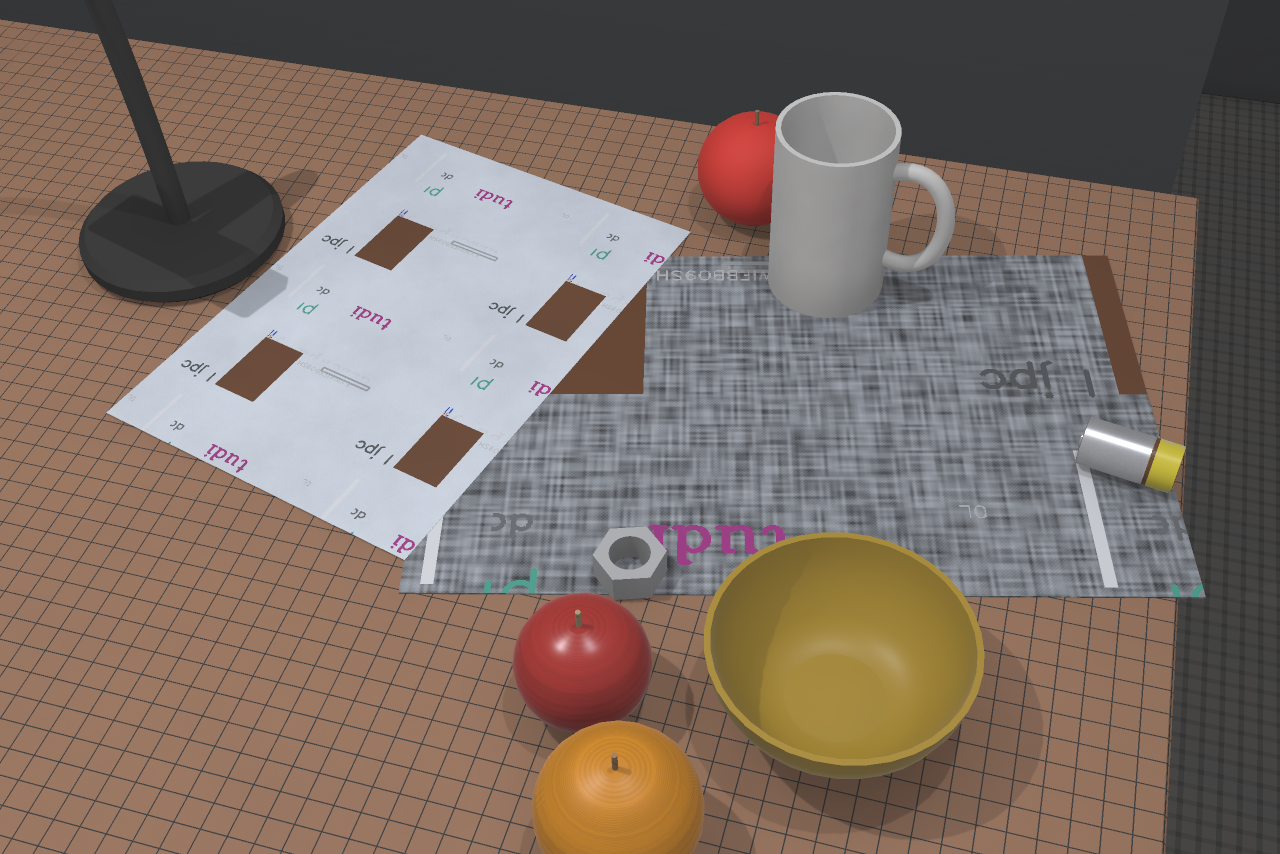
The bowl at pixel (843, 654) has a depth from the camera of 704 millimetres.
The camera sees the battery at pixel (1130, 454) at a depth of 759 millimetres.
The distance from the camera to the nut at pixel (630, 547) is 744 millimetres.
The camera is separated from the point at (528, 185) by 958 millimetres.
